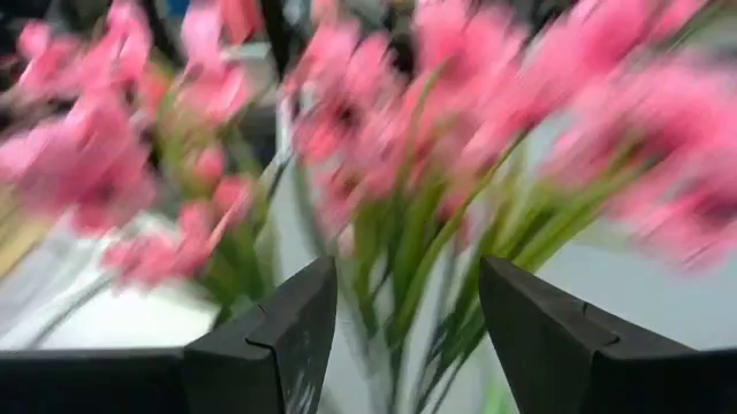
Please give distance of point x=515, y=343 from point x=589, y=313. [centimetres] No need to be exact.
2
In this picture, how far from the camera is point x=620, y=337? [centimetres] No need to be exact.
6
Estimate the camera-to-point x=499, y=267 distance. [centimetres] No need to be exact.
10
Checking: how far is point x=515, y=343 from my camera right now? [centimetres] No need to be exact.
8
